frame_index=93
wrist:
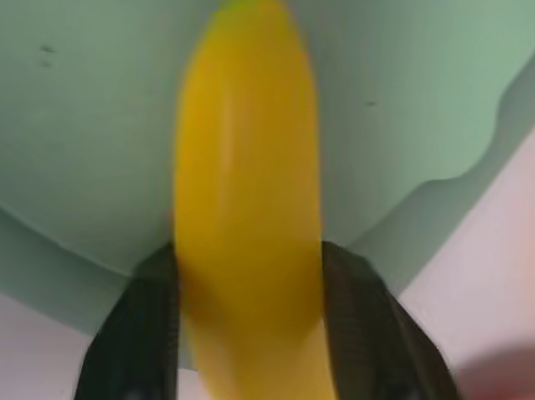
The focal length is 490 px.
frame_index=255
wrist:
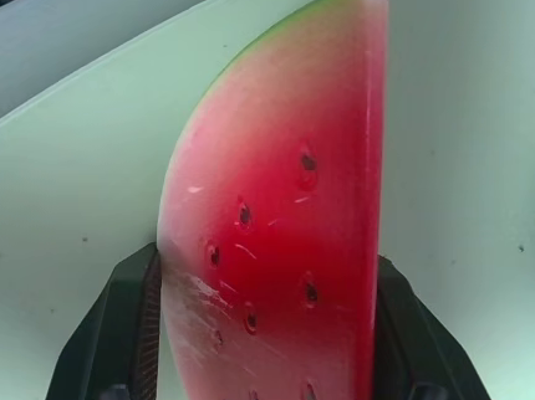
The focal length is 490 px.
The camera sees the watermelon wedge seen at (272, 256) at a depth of 0.10 m.
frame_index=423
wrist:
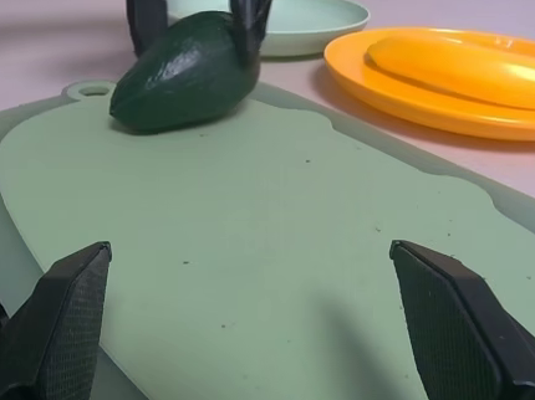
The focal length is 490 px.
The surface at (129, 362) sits 0.14 m from the camera.
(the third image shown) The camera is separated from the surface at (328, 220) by 0.22 m.
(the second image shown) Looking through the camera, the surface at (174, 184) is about 0.12 m away.
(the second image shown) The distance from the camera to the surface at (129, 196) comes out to 0.13 m.
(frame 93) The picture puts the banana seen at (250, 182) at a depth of 0.11 m.
